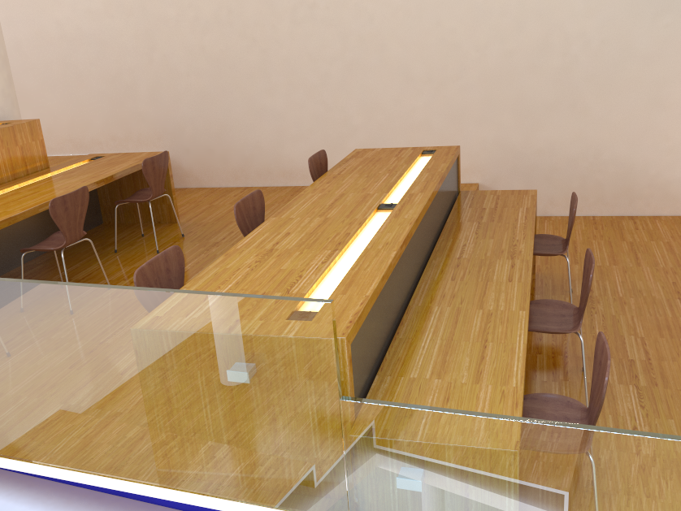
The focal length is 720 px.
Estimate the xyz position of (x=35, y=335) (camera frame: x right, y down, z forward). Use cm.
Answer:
(-109, 28, 252)

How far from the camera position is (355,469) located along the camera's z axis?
224cm

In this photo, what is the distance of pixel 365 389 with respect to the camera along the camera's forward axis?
254 cm

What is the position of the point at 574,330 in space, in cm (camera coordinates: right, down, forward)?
(108, 35, 337)

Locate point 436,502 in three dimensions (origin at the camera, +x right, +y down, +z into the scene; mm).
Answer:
(291, 749, 2174)

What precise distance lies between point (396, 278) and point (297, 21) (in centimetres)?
418

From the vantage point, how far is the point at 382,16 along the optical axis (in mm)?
6354

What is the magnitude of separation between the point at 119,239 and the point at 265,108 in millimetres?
2023

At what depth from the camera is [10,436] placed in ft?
9.04

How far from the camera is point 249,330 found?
220 centimetres

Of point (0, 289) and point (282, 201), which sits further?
point (282, 201)

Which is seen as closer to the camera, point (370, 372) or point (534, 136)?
point (370, 372)

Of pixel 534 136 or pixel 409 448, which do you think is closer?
pixel 409 448

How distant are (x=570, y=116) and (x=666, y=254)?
1.51 m

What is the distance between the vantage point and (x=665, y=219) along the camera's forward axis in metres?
6.17

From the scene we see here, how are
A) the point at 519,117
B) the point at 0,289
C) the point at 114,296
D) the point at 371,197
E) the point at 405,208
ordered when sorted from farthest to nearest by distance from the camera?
the point at 519,117, the point at 371,197, the point at 405,208, the point at 0,289, the point at 114,296

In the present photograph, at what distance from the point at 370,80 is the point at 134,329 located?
15.3ft

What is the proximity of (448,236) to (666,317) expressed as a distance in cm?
141

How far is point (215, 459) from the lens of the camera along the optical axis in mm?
2425

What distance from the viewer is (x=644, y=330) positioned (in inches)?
166

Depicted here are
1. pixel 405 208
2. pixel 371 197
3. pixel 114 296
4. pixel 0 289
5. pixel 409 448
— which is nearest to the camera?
pixel 409 448

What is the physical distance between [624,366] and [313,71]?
4.04 meters

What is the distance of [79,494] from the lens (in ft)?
9.75
